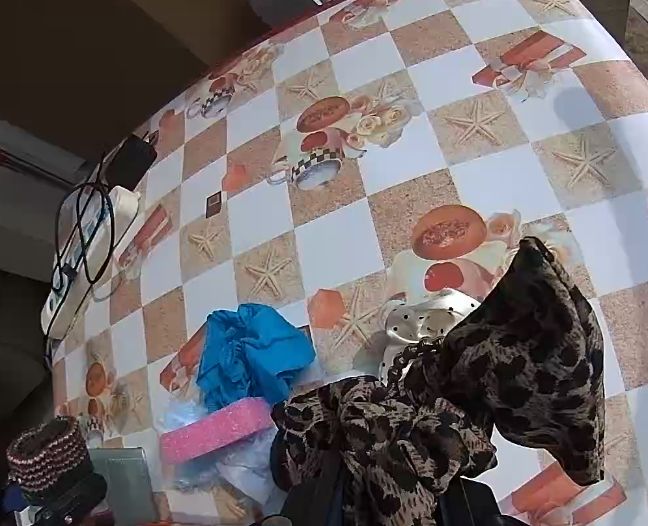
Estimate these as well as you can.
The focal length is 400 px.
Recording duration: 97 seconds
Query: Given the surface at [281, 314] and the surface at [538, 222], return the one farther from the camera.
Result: Measured from the camera, the farther of the surface at [281, 314] and the surface at [538, 222] is the surface at [281, 314].
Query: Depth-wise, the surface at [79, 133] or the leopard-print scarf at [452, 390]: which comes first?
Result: Out of the surface at [79, 133] and the leopard-print scarf at [452, 390], closest to the camera is the leopard-print scarf at [452, 390].
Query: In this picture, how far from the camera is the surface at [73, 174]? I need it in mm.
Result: Along the camera's viewing axis, the surface at [73, 174] is 1181 millimetres out.
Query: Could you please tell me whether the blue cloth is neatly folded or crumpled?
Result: The blue cloth is crumpled into a bunch.
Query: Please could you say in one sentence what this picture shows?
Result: The picture shows a table with a patterned checked covering, with several fabrics, a pink block and a power strip with a black cable on it.
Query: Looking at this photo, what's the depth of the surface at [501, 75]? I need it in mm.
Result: In camera coordinates, the surface at [501, 75] has a depth of 295 millimetres.
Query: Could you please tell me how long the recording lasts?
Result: The recording lasts 97 seconds.
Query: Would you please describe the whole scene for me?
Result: A table is covered with a checked cloth printed with starfish, cups and flowers. Near the front lie a leopard-print fabric, a bunched blue cloth, a pink block and some clear plastic. On the left edge there is a white power strip with a black adapter and cable, and a dark knitted item sits in the lower left corner.
